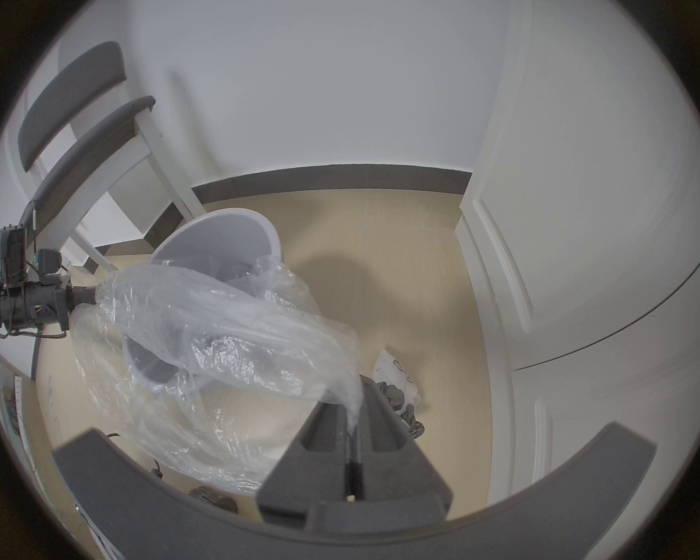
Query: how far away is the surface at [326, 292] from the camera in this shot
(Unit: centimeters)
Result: The distance from the camera to the surface at [326, 292] is 41.7 cm.
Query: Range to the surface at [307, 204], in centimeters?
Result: In this image, the depth of the surface at [307, 204] is roughly 60.0 cm.
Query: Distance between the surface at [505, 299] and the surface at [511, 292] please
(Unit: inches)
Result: The direct distance between the surface at [505, 299] and the surface at [511, 292] works out to 0.8 in.
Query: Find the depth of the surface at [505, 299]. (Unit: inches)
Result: Relative to the camera, the surface at [505, 299] sits at a depth of 10.2 in.
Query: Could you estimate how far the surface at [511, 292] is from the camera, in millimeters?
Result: The distance from the camera to the surface at [511, 292] is 243 mm.
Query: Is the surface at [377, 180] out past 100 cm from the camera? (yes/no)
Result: No
